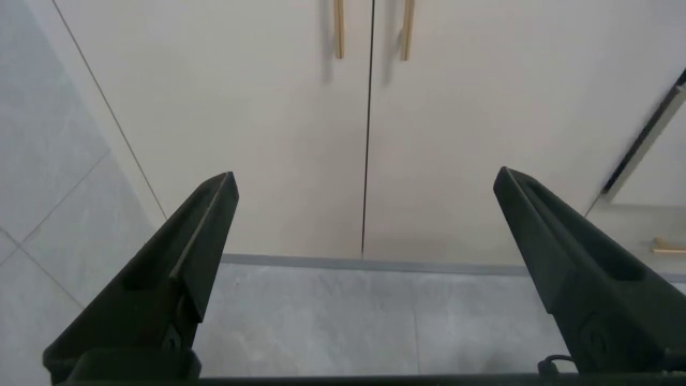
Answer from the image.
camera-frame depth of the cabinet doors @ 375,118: 51.6 centimetres.
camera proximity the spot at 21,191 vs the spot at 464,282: The spot at 21,191.
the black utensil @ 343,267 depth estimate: Not in frame.
